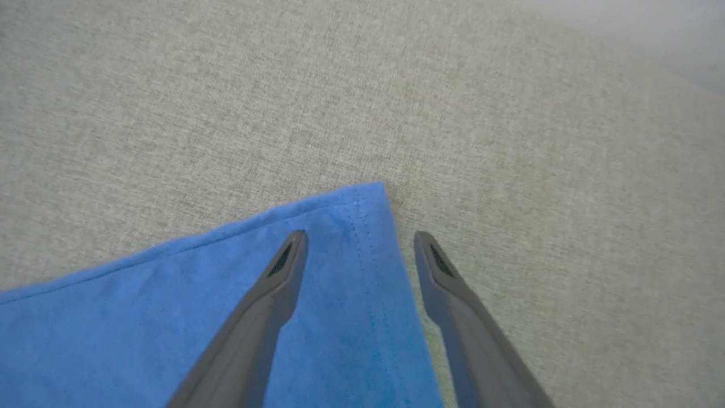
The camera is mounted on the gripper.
> What's the distance to point (90, 213) from the camera position? [mm]
about 112 millimetres
> Estimate depth: point (585, 135). [mm]
about 144 millimetres
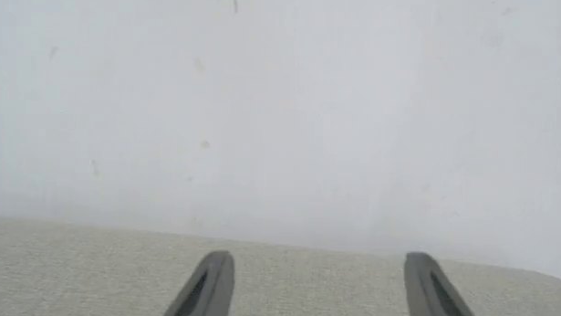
> What's the distance to point (90, 169) from the camera position? [mm]
about 551 millimetres
> Estimate depth: point (145, 284). [mm]
about 358 millimetres
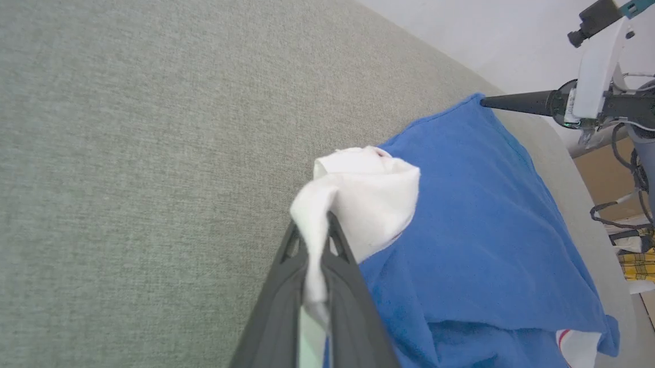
> What's the distance to point (167, 339) from the camera position? [mm]
about 119 millimetres
> Estimate depth: point (599, 191). [mm]
about 942 millimetres
